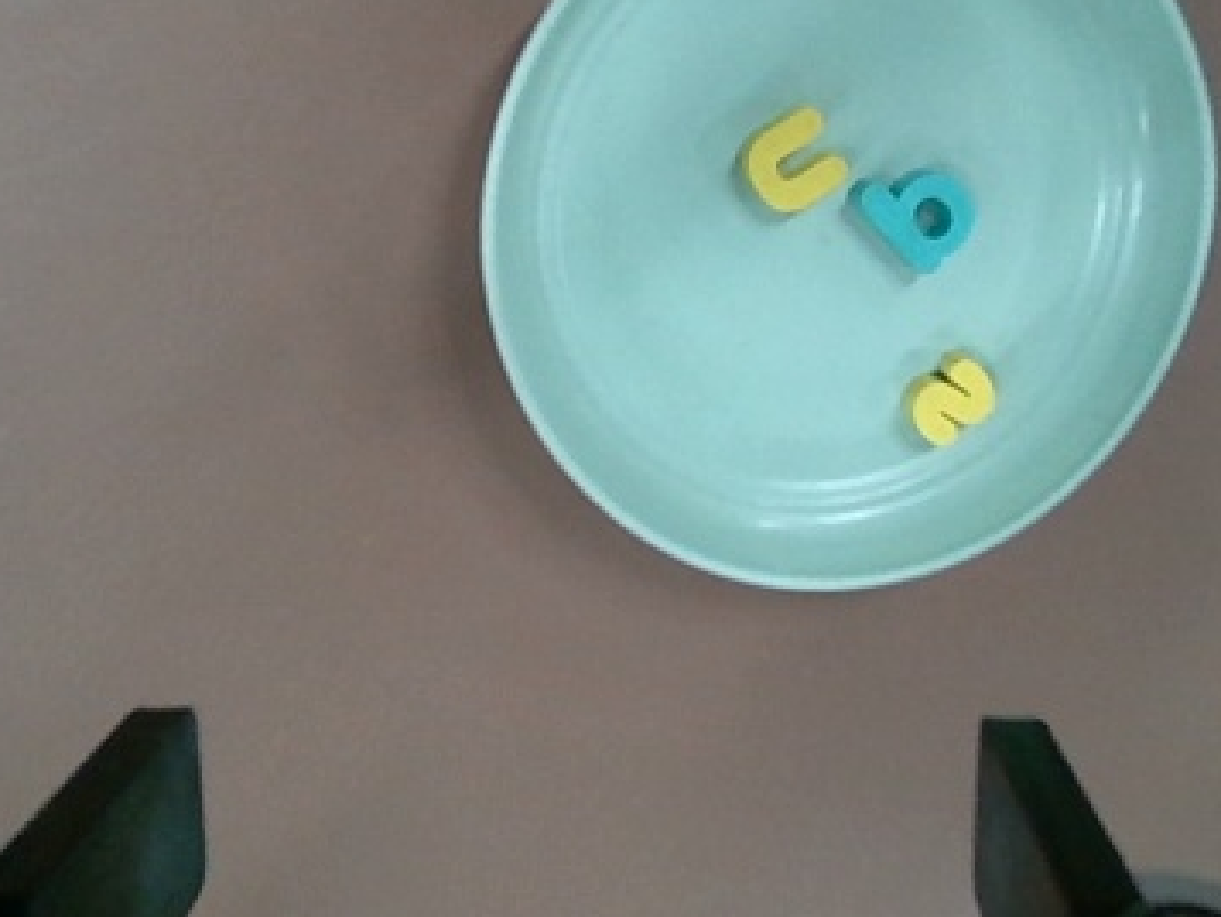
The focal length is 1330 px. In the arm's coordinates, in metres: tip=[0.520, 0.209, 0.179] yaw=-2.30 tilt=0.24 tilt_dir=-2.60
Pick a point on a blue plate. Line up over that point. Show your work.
Blue plate: pixel (716, 354)
Spot straight below the gripper: (471, 364)
Offset right in the image ~ 0.064 m
Offset up in the image ~ 0.000 m
Image right, in the arm's axes = (cos(yaw), sin(yaw)) = (cos(-2.30), sin(-2.30)) = (-0.666, -0.746)
Image up, in the arm's axes = (-sin(yaw), cos(yaw)) = (0.746, -0.666)
Move = offset right * image right + offset up * image up = 0.064 * (-0.666, -0.746) + 0.000 * (0.746, -0.666) = (-0.043, -0.048) m
New position = tip + move = (0.520, 0.209) + (-0.043, -0.048) = (0.477, 0.161) m
Distance to move = sqrt((-0.043)**2 + (-0.048)**2) = 0.064 m
Already lined up (within 0.02 m)? 0.064 >= 0.02, so no
